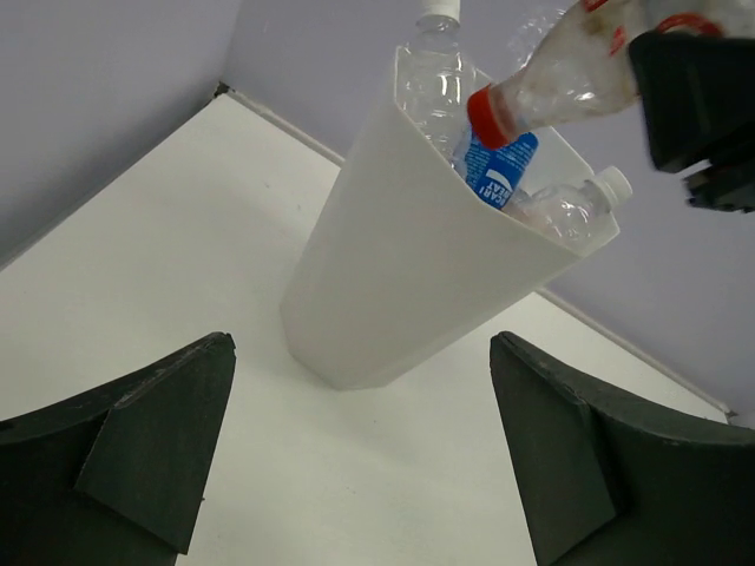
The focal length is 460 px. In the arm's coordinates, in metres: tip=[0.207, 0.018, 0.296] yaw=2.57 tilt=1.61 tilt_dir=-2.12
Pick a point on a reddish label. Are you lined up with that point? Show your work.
Reddish label: at (682, 22)
Spot straight below the gripper: (183, 538)
Error right in the image ~ 0.111 m
Error up in the image ~ 0.155 m
Image right, in the arm's axes = (cos(yaw), sin(yaw)) = (cos(2.57), sin(2.57)) = (-0.841, 0.541)
Image up, in the arm's axes = (-sin(yaw), cos(yaw)) = (-0.541, -0.841)
Move = error right * image right + error up * image up = 0.111 * (-0.841, 0.541) + 0.155 * (-0.541, -0.841) = (-0.177, -0.070) m
Goal = tip + move = (0.207, 0.018) + (-0.177, -0.070) = (0.030, -0.052) m
Length of the move = sqrt((-0.177)**2 + (-0.070)**2) = 0.190 m
Lined up (within 0.02 m)? 0.190 >= 0.02, so no
